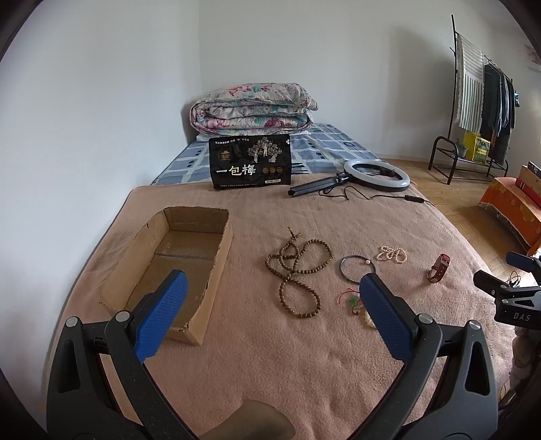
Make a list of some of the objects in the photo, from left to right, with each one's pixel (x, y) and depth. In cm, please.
- cardboard box: [196, 241]; 41.2 cm
- black snack bag: [243, 161]; 57.8 cm
- folded floral quilt: [260, 109]; 109.0 cm
- brown bead necklace: [288, 256]; 37.8 cm
- red wristwatch: [438, 270]; 27.5 cm

